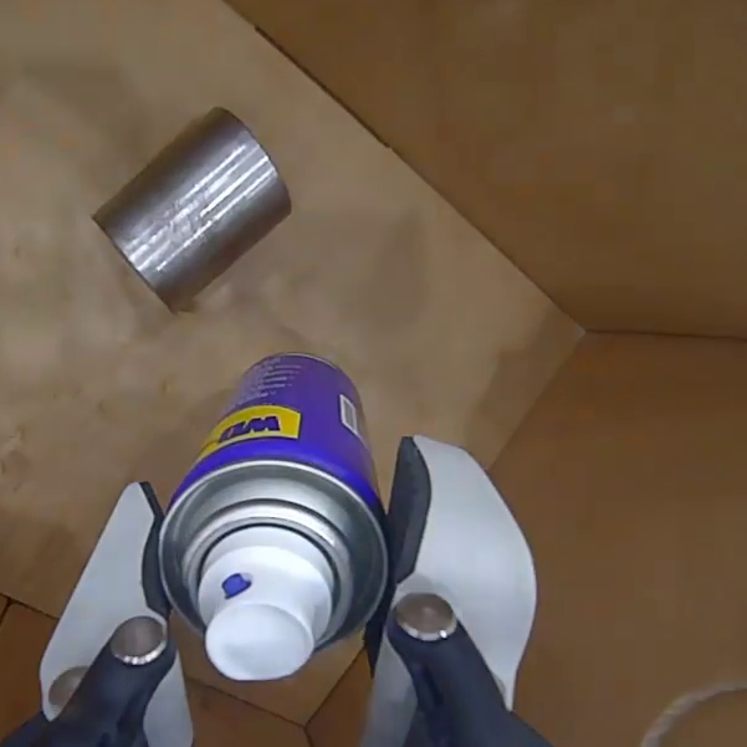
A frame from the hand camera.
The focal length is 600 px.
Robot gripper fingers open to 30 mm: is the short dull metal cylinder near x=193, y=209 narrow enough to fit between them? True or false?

false

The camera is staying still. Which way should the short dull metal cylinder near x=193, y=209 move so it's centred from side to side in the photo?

right

